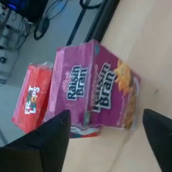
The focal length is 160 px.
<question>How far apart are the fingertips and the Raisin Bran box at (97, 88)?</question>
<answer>approx 32 millimetres</answer>
